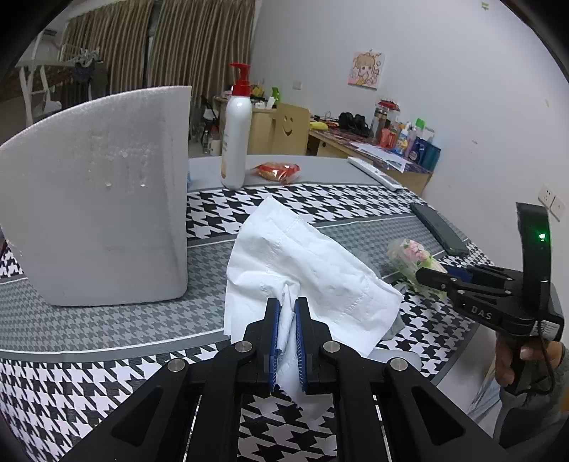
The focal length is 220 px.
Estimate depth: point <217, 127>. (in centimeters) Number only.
256.5
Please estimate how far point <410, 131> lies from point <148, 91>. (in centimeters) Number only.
132.7
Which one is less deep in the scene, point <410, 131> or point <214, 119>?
point <410, 131>
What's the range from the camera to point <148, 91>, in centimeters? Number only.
6.7
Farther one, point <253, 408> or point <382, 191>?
point <382, 191>
